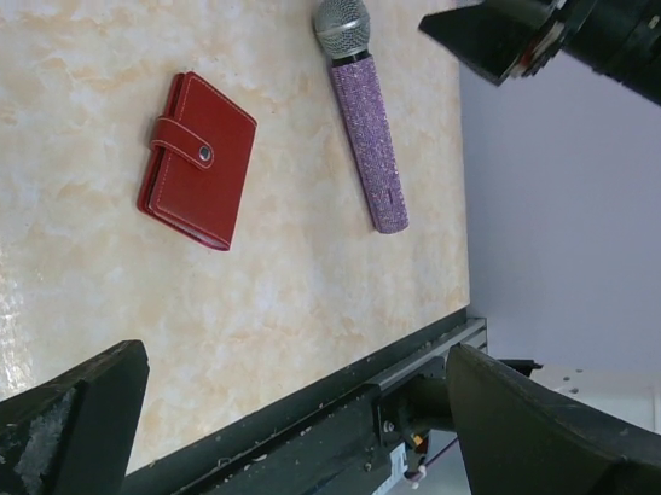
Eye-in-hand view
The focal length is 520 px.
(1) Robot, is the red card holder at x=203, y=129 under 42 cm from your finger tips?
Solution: yes
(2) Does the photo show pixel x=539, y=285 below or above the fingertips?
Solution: above
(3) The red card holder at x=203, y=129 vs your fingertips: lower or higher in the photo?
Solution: higher
